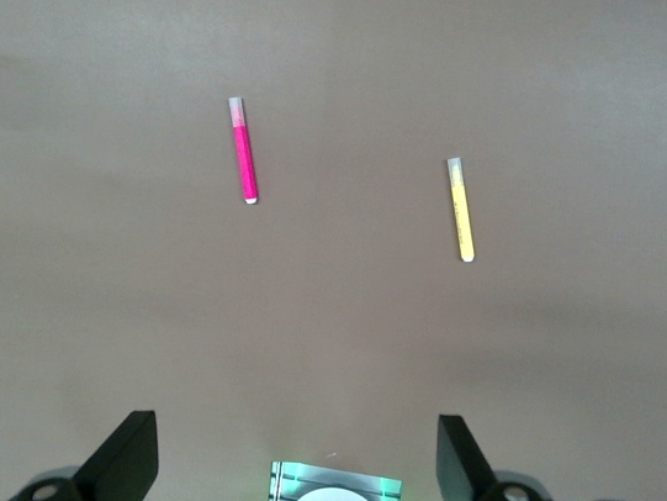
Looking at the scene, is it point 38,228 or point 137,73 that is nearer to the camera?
point 137,73

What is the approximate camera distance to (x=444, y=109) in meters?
0.579

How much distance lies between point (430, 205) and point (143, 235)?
1.268 ft

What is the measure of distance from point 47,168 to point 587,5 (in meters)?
0.705

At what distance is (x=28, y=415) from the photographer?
731mm

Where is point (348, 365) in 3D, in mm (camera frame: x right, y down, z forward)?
(21, 161, 664)

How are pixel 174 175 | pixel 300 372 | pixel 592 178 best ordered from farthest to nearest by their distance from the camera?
pixel 300 372
pixel 174 175
pixel 592 178

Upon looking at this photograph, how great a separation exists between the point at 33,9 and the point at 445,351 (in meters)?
0.691

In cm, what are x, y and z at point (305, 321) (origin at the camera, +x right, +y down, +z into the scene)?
(-3.9, 9.7, 65.5)

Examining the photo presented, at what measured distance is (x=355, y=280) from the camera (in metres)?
0.636

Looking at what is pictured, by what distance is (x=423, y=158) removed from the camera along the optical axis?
23.39 inches

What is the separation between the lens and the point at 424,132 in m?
0.587

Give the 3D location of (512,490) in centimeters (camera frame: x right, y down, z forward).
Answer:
(4.0, 5.3, 10.5)

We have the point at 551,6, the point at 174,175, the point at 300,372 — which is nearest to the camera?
the point at 551,6

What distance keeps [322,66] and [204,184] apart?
0.701 ft

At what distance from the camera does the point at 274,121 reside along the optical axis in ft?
1.972

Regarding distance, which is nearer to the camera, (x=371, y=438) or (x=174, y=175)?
(x=174, y=175)

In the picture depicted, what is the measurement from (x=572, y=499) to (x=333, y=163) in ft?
1.916

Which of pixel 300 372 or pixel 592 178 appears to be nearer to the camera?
pixel 592 178

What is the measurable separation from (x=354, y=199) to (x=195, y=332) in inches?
11.55

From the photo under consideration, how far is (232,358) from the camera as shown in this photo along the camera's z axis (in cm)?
67.8

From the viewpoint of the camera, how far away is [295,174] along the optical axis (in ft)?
2.011

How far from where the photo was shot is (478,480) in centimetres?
11.3
